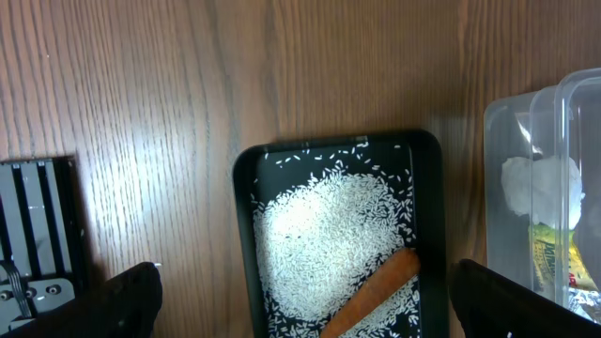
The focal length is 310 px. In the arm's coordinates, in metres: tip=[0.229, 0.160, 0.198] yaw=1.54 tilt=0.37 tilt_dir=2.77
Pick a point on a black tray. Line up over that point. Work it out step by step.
Black tray: at (420, 156)
Going straight down, the gripper lands at: (274, 182)
Gap right in the picture ≈ 0.144 m
Gap up in the picture ≈ 0.026 m
Picture right, in the arm's axes = (cos(yaw), sin(yaw)) = (cos(1.54), sin(1.54)) = (0.031, 1.000)
Picture up, in the arm's axes = (-sin(yaw), cos(yaw)) = (-1.000, 0.031)
Move = gap right * picture right + gap up * picture up = 0.144 * (0.031, 1.000) + 0.026 * (-1.000, 0.031) = (-0.022, 0.145) m
Goal = tip + move = (0.229, 0.160) + (-0.022, 0.145) = (0.207, 0.305) m
Length of the move = sqrt((-0.022)^2 + 0.145^2) = 0.147 m
Lined up to begin with (within 0.02 m)? 0.147 >= 0.02, so no
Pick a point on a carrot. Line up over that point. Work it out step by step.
Carrot: at (399, 268)
Going straight down, the gripper lands at: (274, 182)
Gap right in the picture ≈ 0.122 m
Gap up in the picture ≈ -0.083 m
Picture right, in the arm's axes = (cos(yaw), sin(yaw)) = (cos(1.54), sin(1.54)) = (0.031, 1.000)
Picture up, in the arm's axes = (-sin(yaw), cos(yaw)) = (-1.000, 0.031)
Move = gap right * picture right + gap up * picture up = 0.122 * (0.031, 1.000) + (-0.083) * (-1.000, 0.031) = (0.087, 0.119) m
Goal = tip + move = (0.229, 0.160) + (0.087, 0.119) = (0.316, 0.279) m
Length of the move = sqrt(0.087^2 + 0.119^2) = 0.147 m
Lined up to begin with (within 0.02 m)? 0.147 >= 0.02, so no
